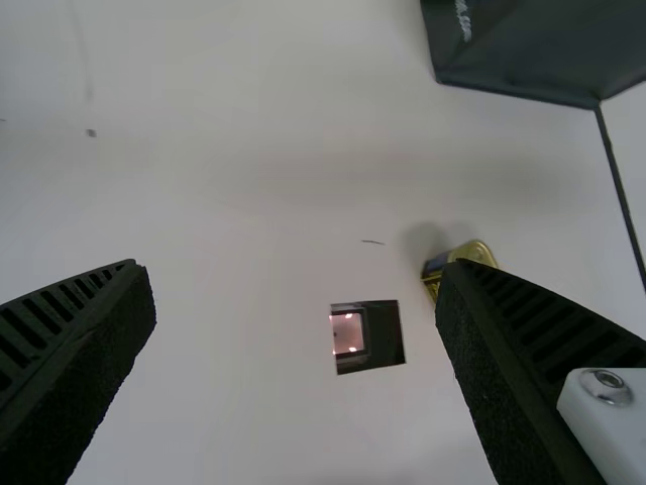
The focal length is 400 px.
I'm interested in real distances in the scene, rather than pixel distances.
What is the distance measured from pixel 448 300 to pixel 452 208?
0.346 metres

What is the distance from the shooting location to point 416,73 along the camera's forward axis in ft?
1.509

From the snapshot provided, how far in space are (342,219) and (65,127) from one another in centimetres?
24.1

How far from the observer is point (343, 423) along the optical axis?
0.330 metres

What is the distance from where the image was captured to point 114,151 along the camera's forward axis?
313mm

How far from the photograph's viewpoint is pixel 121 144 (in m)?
0.316

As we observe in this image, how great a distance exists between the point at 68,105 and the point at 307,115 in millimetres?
204

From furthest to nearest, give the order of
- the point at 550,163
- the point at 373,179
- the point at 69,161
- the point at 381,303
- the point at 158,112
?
the point at 550,163
the point at 373,179
the point at 381,303
the point at 158,112
the point at 69,161

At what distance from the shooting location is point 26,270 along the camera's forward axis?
0.272 m

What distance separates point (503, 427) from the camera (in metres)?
0.074

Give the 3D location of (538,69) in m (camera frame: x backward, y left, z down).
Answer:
(-0.457, -0.252, -0.196)

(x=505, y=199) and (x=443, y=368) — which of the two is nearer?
(x=443, y=368)

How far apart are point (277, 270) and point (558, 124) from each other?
1.495 ft

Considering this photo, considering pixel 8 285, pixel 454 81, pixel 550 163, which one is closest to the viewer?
pixel 8 285

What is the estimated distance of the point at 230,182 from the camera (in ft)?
1.127

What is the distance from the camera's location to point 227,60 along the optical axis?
371 millimetres

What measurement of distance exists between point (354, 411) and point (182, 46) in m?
0.359

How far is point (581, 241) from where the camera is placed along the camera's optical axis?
0.501 meters

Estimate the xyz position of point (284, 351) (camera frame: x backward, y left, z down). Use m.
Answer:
(-0.326, 0.032, 0.095)

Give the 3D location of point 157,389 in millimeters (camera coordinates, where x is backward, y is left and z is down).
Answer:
(-285, 121, 112)

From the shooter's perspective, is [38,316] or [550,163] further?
[550,163]

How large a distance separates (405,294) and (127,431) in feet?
0.839

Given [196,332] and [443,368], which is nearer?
[196,332]
